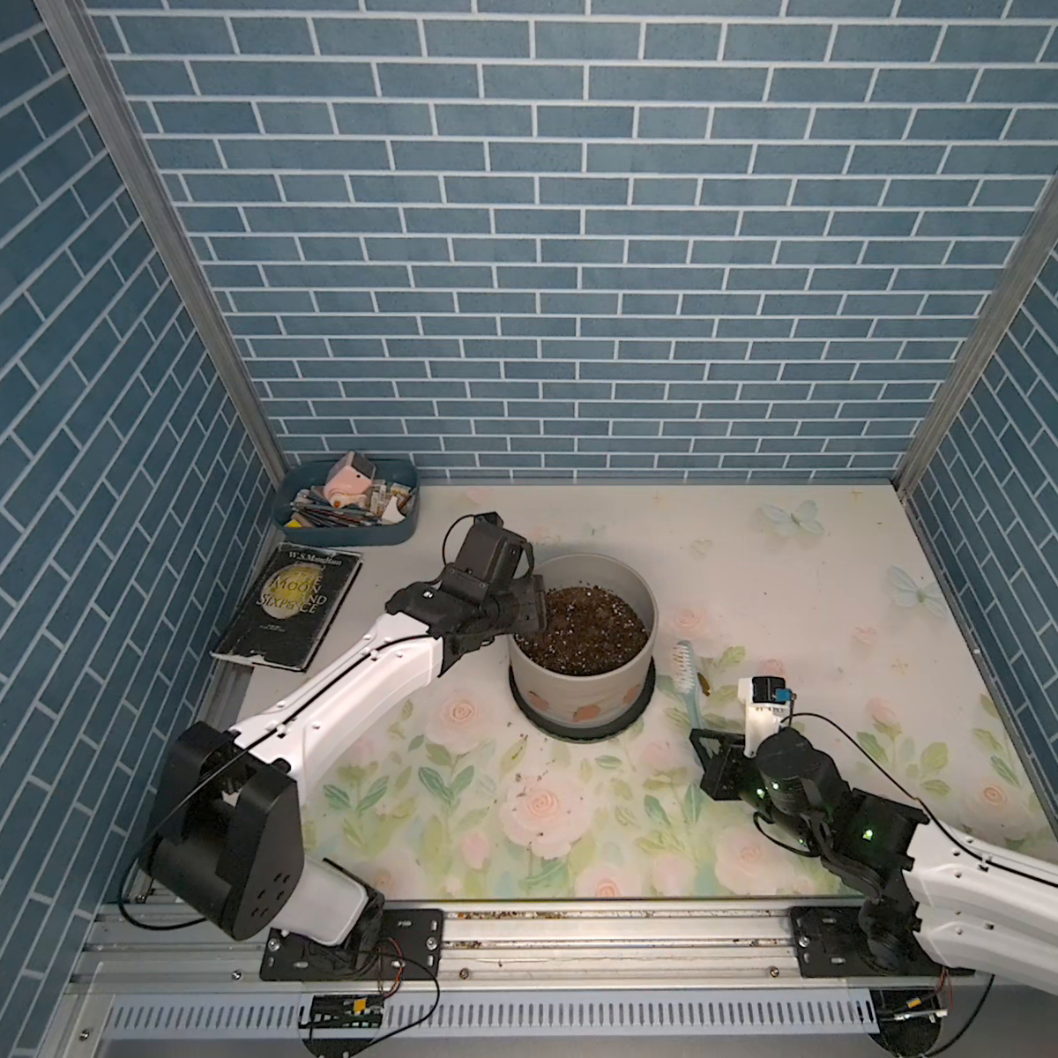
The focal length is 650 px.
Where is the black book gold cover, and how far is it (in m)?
(286, 616), 1.019 m
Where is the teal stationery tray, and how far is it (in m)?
(323, 504), 1.150 m
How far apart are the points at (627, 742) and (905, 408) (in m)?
0.759
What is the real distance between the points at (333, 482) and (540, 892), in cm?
74.1
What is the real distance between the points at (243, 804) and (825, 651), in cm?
84.3
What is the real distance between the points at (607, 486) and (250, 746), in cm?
90.4
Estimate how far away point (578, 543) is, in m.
1.131
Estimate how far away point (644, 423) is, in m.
1.167
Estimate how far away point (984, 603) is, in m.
1.050
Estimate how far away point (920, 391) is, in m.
1.119
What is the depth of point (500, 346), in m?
1.048
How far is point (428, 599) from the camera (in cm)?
61.2
